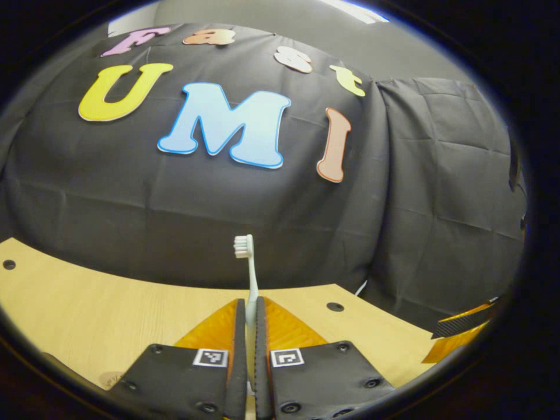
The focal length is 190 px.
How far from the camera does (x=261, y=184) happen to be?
58.0 centimetres

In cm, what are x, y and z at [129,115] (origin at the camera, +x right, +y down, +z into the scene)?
(-47.5, -36.6, 37.8)

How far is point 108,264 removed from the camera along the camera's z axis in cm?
36.3

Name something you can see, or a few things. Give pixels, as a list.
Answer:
- toothbrush [250,274]

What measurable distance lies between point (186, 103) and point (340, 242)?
0.852 metres

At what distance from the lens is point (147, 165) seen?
0.430m

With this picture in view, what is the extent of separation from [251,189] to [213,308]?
403mm

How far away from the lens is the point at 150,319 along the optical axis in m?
0.230

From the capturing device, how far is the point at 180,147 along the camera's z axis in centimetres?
47.7

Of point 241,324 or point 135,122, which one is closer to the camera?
point 241,324

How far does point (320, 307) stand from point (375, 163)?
2.536ft

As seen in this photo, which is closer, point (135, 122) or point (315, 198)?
point (135, 122)

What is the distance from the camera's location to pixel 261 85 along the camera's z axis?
22.41 inches

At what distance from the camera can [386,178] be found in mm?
852

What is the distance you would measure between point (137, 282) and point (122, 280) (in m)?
0.045

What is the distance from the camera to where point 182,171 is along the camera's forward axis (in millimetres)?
480

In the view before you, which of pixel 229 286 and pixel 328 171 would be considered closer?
pixel 229 286

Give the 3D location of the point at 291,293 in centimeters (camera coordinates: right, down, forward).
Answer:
(4.9, 32.4, 57.6)
